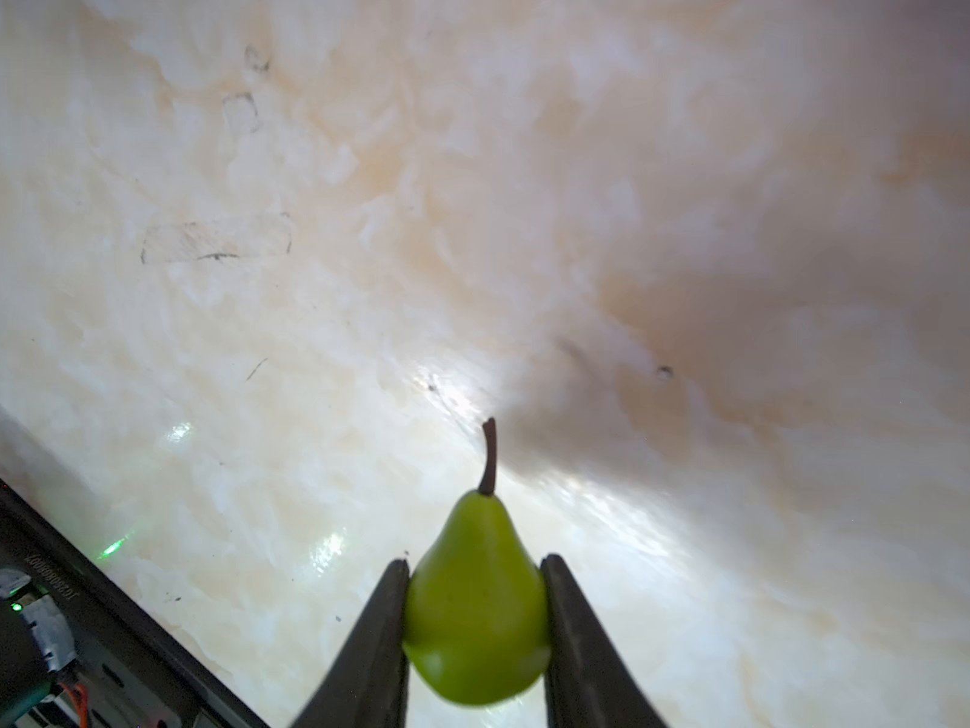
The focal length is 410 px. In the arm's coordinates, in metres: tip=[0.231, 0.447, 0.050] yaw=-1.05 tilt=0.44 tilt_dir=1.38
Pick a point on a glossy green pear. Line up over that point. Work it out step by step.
Glossy green pear: pixel (478, 623)
Spot straight below the gripper: (473, 579)
Error right in the image: about 0.007 m
Error up in the image: about 0.009 m (measured parallel to the ground, though from here the point appears below the landing spot)
Image right, in the arm's axes = (cos(yaw), sin(yaw)) = (cos(-1.05), sin(-1.05)) = (0.498, -0.867)
Image up, in the arm's axes = (-sin(yaw), cos(yaw)) = (0.867, 0.498)
Move = error right * image right + error up * image up = 0.007 * (0.498, -0.867) + 0.009 * (0.867, 0.498) = (0.011, -0.002) m
Target = tip + move = (0.231, 0.447) + (0.011, -0.002) = (0.242, 0.445) m
Distance to move = sqrt(0.011^2 + (-0.002)^2) = 0.011 m
Lined up before the move (within 0.02 m)? 0.011 < 0.02, so yes
